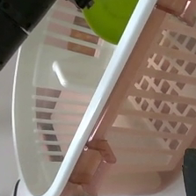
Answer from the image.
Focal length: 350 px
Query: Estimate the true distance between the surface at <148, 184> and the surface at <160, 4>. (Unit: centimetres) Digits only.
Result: 22.9
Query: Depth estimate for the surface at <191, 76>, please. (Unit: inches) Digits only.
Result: 12.8
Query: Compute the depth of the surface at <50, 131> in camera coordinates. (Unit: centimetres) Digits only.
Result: 52.4
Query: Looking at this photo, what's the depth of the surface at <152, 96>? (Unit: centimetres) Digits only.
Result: 31.3
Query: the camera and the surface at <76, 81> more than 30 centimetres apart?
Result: Yep.
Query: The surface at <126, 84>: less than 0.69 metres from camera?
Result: Yep.
